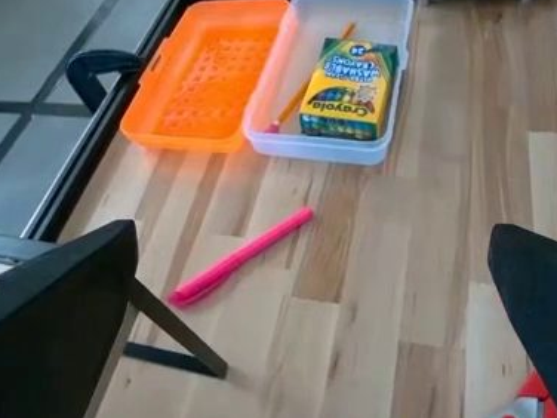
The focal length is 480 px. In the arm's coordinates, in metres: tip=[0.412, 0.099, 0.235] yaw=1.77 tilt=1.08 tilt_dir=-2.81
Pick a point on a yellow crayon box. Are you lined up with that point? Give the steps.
Yellow crayon box: at (344, 105)
Going straight down, the gripper lands: below the picture
Error right in the picture ≈ -0.002 m
Error up in the picture ≈ 0.269 m
Picture right, in the arm's axes = (cos(yaw), sin(yaw)) = (cos(1.77), sin(1.77)) = (-0.198, 0.980)
Picture up, in the arm's axes = (-sin(yaw), cos(yaw)) = (-0.980, -0.198)
Move = error right × picture right + error up × picture up = -0.002 × (-0.198, 0.980) + 0.269 × (-0.980, -0.198) = (-0.263, -0.055) m
Goal = tip + move = (0.412, 0.099) + (-0.263, -0.055) = (0.149, 0.044) m
Length of the move = √((-0.263)² + (-0.055)²) = 0.269 m
Lined up (within 0.02 m)? 0.269 ≥ 0.02, so no
